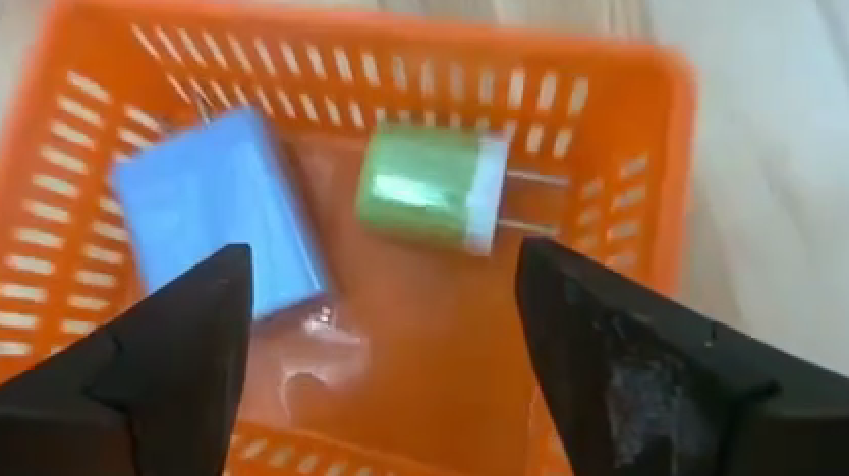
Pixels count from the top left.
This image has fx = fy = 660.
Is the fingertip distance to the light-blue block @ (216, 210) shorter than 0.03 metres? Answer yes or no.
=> no
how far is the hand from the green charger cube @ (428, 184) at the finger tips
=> 0.055 metres
